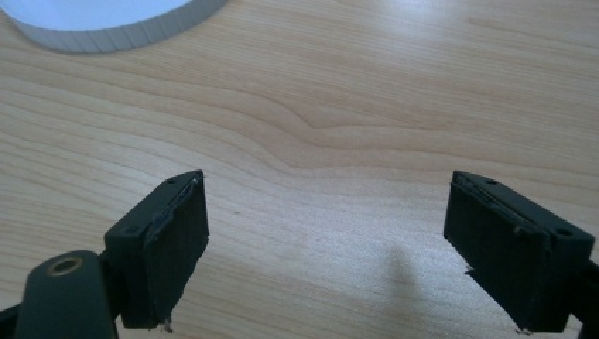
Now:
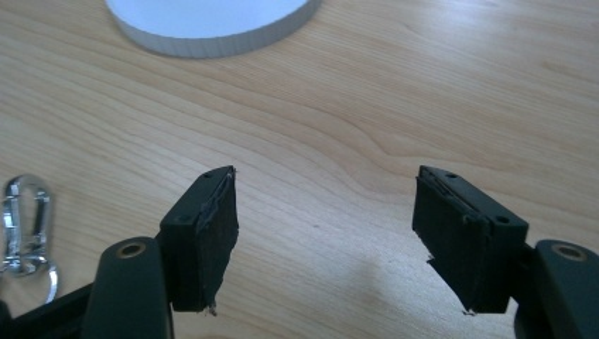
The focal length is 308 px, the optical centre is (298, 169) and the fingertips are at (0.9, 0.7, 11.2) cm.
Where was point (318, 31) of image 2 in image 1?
[237, 11]
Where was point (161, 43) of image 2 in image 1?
[62, 38]
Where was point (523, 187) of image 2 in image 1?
[455, 143]
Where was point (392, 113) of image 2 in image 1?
[316, 85]
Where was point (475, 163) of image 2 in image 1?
[405, 125]
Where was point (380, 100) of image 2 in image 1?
[304, 74]
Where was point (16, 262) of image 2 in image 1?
out of view
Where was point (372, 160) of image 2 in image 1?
[296, 135]
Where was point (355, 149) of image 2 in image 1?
[277, 126]
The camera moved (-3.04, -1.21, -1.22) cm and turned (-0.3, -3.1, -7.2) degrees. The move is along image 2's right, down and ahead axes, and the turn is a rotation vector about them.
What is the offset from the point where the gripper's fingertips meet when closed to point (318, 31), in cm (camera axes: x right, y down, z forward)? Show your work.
Same point in image 1: (237, 11)
Lens distortion: small
With the camera's turn undone = (237, 11) rotated by (0.3, 3.1, 7.2) degrees = (274, 5)
Parallax in x = 274 - 318 = -44 px
Pixels from centre = 274 - 298 = -24 px
Depth = (focal length · move right - pixels from centre · move ahead) / parallax = (308 · (-3.04) - (-24) · (-1.22)) / (-44) = (-936.32 - 29.28) / (-44) = -965.6 / (-44) = 21.9 cm
Right of the camera = (x - centre x) · depth / focal length = (318 - 298) · 21.9 / 308 = 1.4 cm
Down from the camera = (y - centre y) · depth / focal length = (31 - 169) · 21.9 / 308 = -9.8 cm
Offset = (right, down, depth) - fingertips = (1.4, -9.8, 21.9) - (0.9, 0.7, 11.2) = (0.5, -10.5, 10.7) cm
If I closed now, would that point be between the fingertips? no
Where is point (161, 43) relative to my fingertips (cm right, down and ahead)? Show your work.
Same point in image 1: (62, 38)
Lens distortion: small
With the camera's turn undone = (62, 38) rotated by (0.3, 3.1, 7.2) degrees = (104, 14)
Parallax in x = 104 - 161 = -57 px
Pixels from centre = 104 - 298 = -194 px
Depth = (focal length · move right - pixels from centre · move ahead) / parallax = (308 · (-3.04) - (-194) · (-1.22)) / (-57) = (-936.32 - 236.68) / (-57) = -1173 / (-57) = 20.6 cm
Right of the camera = (x - centre x) · depth / focal length = (161 - 298) · 20.6 / 308 = -9.2 cm
Down from the camera = (y - centre y) · depth / focal length = (43 - 169) · 20.6 / 308 = -8.4 cm
Offset = (right, down, depth) - fingertips = (-9.2, -8.4, 20.6) - (0.9, 0.7, 11.2) = (-10.1, -9.1, 9.4) cm
If I closed now, would that point be between the fingertips? no
